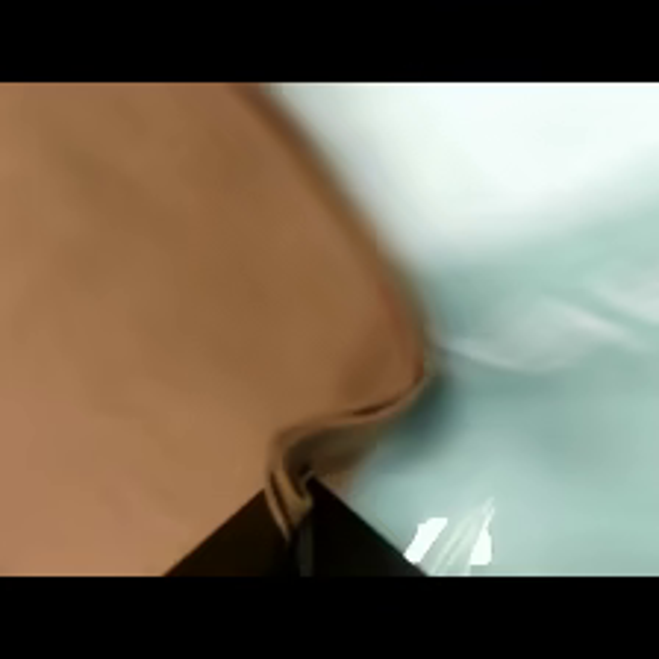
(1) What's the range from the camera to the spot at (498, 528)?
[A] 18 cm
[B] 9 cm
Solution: [A]
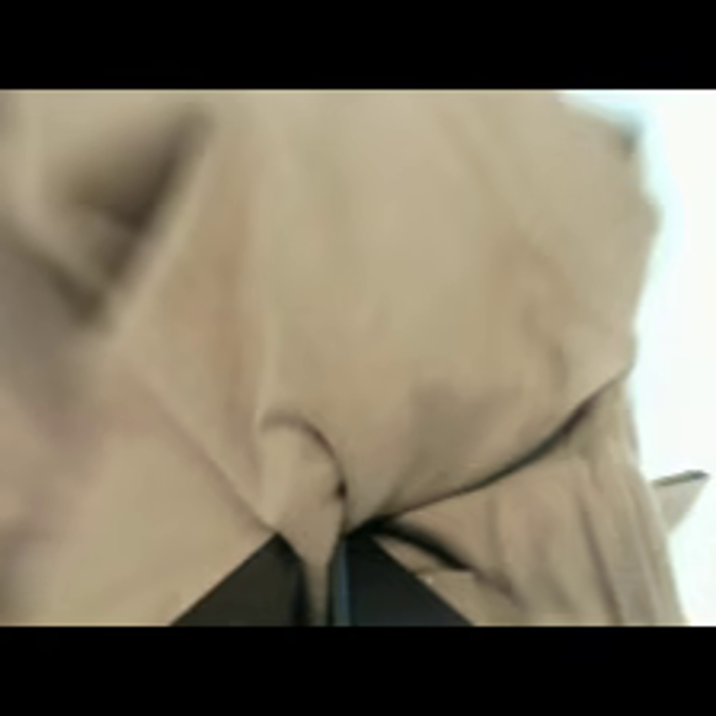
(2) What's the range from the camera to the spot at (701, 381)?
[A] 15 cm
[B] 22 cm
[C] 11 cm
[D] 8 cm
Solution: [B]
